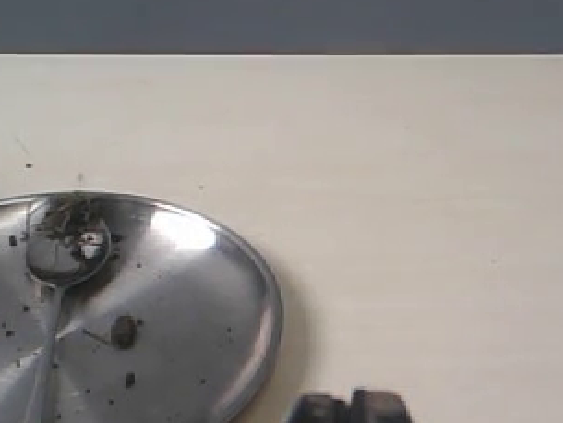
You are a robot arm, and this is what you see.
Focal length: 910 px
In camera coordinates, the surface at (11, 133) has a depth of 0.576 metres.
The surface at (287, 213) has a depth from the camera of 0.502 metres.
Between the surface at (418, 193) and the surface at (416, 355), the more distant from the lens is the surface at (418, 193).
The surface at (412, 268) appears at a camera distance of 0.460 metres.
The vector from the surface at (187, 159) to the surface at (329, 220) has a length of 0.105 metres.
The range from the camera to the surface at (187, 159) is 0.551 metres.
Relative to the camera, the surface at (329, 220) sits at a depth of 0.497 metres.
